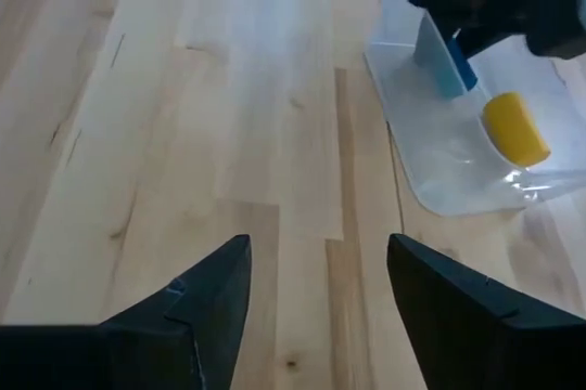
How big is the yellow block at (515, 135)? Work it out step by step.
Physical size ≈ 6.4 cm
Opposite edges: (495, 97), (531, 164)
Size in the image = sqrt((531 - 495)^2 + (164 - 97)^2) = 76 px
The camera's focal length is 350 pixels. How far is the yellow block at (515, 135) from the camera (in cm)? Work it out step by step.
Distance = focal length * physical size / size in the image = 350 * 6.4 / 76 = 29.5 cm
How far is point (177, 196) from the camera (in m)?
0.218
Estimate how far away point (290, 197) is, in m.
0.239
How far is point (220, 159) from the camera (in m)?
0.237
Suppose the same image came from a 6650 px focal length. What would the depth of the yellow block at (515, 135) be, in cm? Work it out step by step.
Distance = focal length * physical size / size in the image = 6650 * 6.4 / 76 = 560.0 cm
